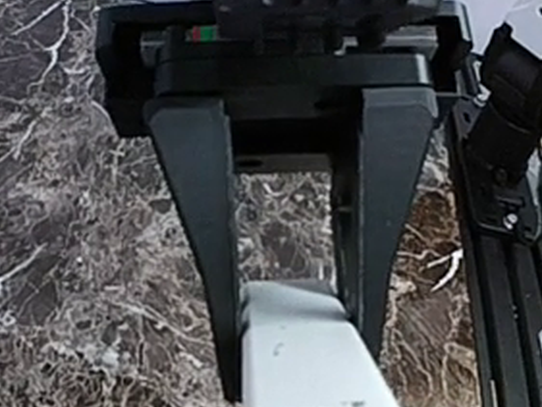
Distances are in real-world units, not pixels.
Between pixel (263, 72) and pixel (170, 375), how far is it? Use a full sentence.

A string stretched from pixel (170, 375) to pixel (263, 72) would measure 0.270 metres.

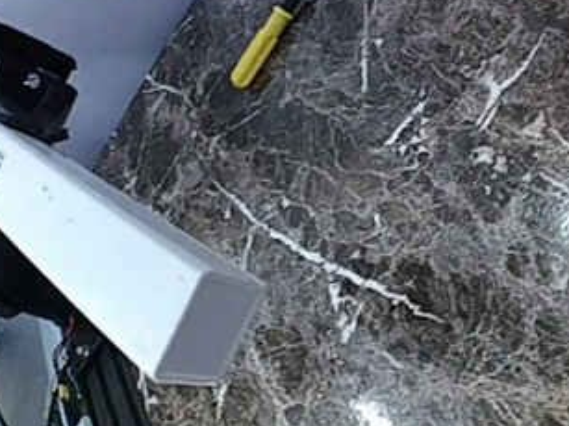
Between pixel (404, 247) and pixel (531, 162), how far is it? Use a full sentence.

A string stretched from pixel (531, 162) to pixel (404, 247) would measure 0.093 metres.

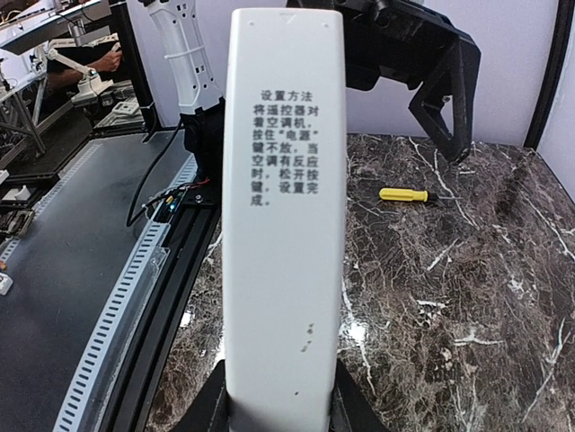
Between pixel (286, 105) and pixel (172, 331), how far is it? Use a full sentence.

A string stretched from pixel (172, 331) to pixel (286, 105) would measure 0.364 metres.

